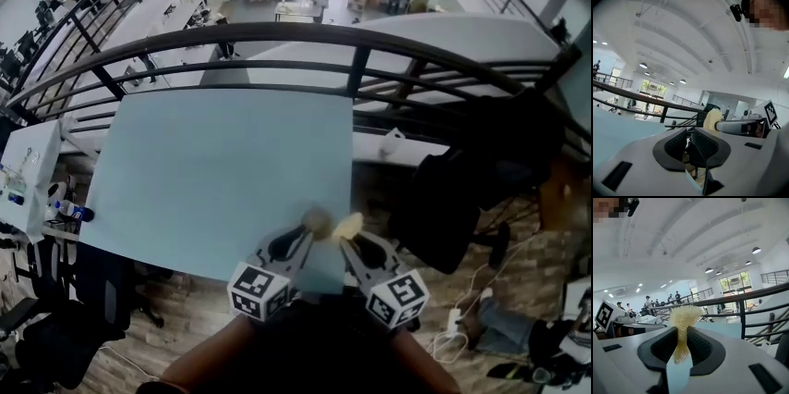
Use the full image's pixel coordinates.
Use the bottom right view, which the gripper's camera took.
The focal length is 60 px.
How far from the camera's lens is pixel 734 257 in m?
4.526

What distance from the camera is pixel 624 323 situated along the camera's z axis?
0.099m

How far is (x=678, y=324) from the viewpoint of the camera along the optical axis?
0.327ft

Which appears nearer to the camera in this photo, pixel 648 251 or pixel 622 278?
pixel 622 278

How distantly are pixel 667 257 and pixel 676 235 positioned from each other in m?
1.528

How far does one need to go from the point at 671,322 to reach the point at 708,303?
84.1cm

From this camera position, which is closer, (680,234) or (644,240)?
(644,240)

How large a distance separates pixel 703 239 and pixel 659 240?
223.4cm

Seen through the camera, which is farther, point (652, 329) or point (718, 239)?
point (718, 239)

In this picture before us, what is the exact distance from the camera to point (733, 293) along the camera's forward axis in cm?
623.9

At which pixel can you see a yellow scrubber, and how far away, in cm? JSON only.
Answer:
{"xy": [684, 315], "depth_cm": 10.3}

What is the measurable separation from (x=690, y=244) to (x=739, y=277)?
5.465m

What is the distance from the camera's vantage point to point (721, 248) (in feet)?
11.729

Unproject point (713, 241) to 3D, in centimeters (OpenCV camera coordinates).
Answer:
(139.5, -307.8, 297.4)

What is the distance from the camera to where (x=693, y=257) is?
422.7cm

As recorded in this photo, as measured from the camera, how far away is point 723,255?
14.329 ft

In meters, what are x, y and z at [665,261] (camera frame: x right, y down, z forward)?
(-1.465, -2.089, 3.354)

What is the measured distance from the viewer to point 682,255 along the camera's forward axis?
3829mm
